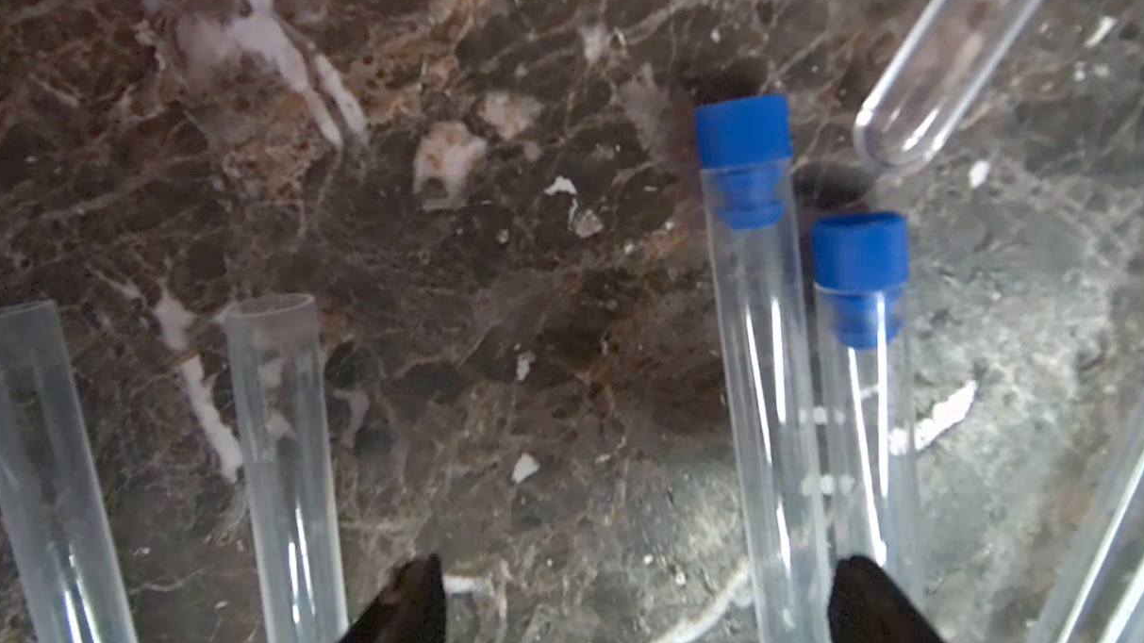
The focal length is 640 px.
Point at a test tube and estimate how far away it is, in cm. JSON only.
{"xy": [746, 136], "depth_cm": 10.2}
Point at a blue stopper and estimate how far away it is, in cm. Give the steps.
Pixel: (859, 241)
Endpoints: (858, 214), (865, 348)
Size in the image = √((865 - 858)² + (348 - 214)²) = 134 px
True size ≈ 2.1 cm
Depth = focal length · true size / size in the image = 640 · 2.1 / 134 = 10.0 cm
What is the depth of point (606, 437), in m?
0.126
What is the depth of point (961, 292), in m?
0.116
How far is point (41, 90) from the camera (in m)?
0.127
